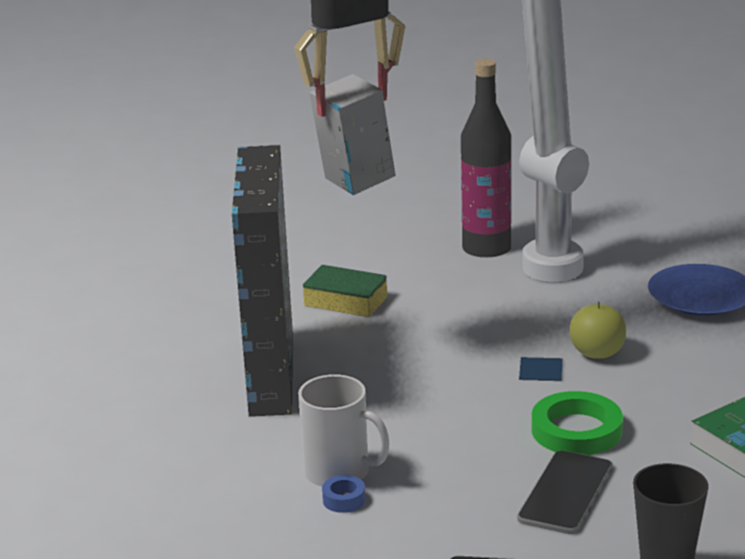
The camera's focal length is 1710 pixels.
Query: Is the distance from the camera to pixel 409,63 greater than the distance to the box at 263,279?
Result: yep
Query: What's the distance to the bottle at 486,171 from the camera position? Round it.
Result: ~2.5 m
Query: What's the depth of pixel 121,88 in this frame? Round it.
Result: ~3.3 m
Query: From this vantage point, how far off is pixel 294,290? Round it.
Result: ~2.5 m
